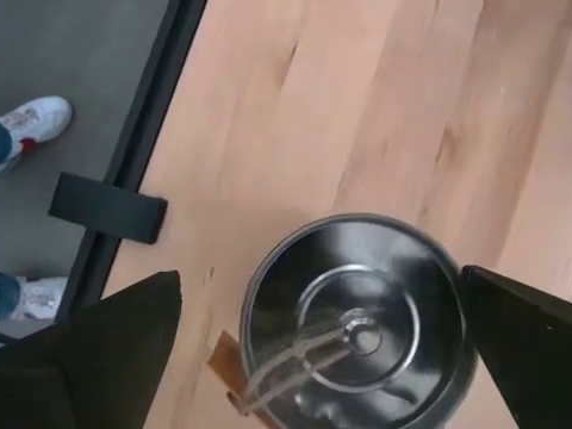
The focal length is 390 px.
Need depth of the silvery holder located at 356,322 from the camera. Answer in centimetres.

9.9 cm

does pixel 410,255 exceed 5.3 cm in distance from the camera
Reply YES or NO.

YES

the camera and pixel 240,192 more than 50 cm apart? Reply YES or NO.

NO

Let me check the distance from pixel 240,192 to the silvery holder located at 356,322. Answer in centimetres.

12.8 cm

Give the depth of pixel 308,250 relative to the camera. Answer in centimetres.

10.4 cm

